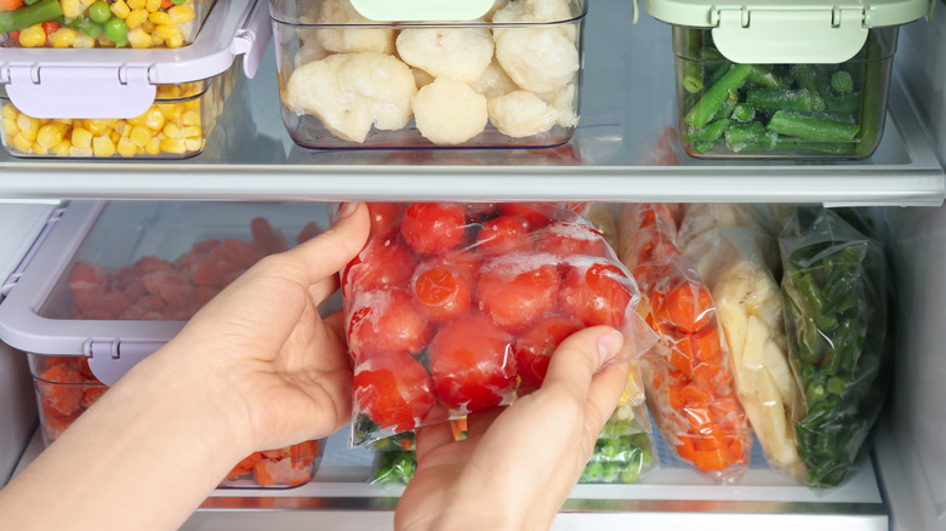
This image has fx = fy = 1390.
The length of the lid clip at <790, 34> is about 87 mm.
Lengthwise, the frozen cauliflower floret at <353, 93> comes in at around 77 mm.
